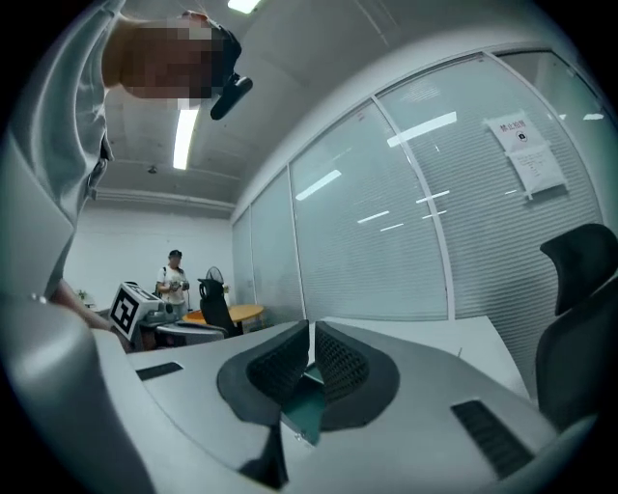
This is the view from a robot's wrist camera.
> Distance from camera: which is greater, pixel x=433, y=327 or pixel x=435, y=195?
pixel x=435, y=195
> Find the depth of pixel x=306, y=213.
1.38 m
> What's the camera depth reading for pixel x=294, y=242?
1.47 m
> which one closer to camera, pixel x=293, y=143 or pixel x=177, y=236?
pixel x=293, y=143
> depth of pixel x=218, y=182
3.13 m
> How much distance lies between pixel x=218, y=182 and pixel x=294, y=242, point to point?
3.16 m
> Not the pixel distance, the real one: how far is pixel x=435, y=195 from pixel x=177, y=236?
4.15 m
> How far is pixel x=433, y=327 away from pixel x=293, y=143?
2.19 m
